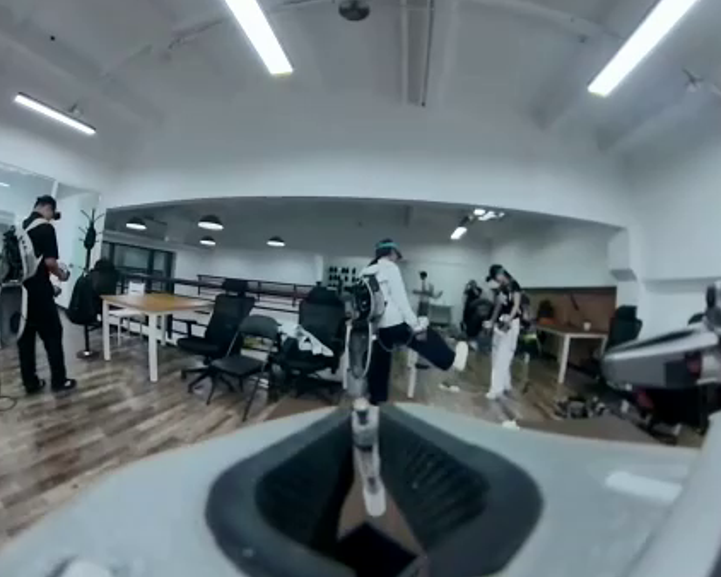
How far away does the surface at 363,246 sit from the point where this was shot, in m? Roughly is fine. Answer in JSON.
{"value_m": 5.07}
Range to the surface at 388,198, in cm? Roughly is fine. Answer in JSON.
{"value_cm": 282}
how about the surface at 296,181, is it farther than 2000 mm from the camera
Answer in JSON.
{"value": true}
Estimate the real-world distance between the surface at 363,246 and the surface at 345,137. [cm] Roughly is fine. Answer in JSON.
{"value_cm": 243}
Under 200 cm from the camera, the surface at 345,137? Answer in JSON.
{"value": false}
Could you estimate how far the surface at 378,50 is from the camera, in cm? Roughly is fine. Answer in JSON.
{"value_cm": 214}
